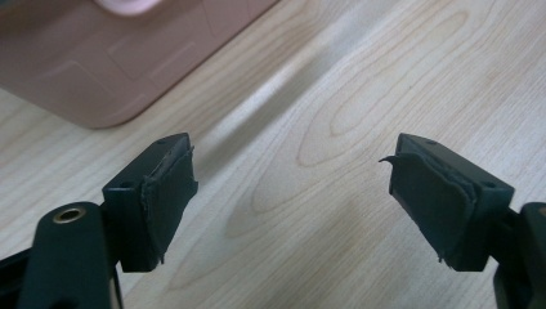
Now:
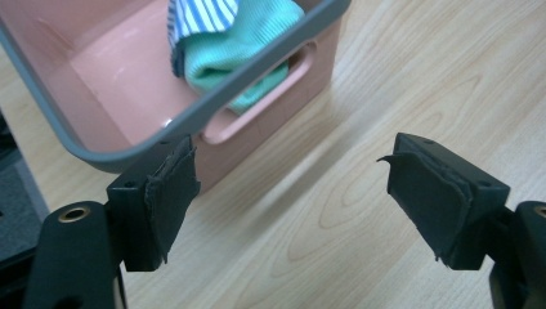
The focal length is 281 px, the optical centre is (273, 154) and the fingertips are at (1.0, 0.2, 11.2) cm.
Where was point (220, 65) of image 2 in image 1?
out of view
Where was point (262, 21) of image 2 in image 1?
out of view
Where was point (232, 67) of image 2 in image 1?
out of view
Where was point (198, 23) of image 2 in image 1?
out of view
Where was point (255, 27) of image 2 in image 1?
out of view
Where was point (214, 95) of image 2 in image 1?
out of view
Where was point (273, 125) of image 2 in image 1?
[232, 24]
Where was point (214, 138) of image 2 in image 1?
[121, 4]
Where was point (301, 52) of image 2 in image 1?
out of view
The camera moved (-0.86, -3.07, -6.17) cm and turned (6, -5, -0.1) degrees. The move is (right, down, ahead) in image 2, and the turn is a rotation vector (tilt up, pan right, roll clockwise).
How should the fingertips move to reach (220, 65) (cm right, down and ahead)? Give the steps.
Match in image 1: out of view, so can't triangulate
Depth by eye ≈ 18.8 cm
Right of the camera = (x - centre x) · depth / focal length = (220 - 273) · 18.8 / 281 = -3.5 cm
Down from the camera = (y - centre y) · depth / focal length = (65 - 154) · 18.8 / 281 = -6.0 cm
From the fingertips = (right, down, depth) - fingertips = (-3.5, -6.0, 18.8) - (1.0, 0.2, 11.2) = (-4.5, -6.2, 7.6) cm
Would closing now pinch that exact spot? no
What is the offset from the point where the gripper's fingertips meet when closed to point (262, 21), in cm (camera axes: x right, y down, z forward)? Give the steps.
Match in image 1: out of view, so can't triangulate
Depth by eye ≈ 20.0 cm
Right of the camera = (x - centre x) · depth / focal length = (262 - 273) · 20.0 / 281 = -0.8 cm
Down from the camera = (y - centre y) · depth / focal length = (21 - 154) · 20.0 / 281 = -9.5 cm
From the fingertips = (right, down, depth) - fingertips = (-0.8, -9.5, 20.0) - (1.0, 0.2, 11.2) = (-1.8, -9.7, 8.8) cm
Would closing now pinch that exact spot? no
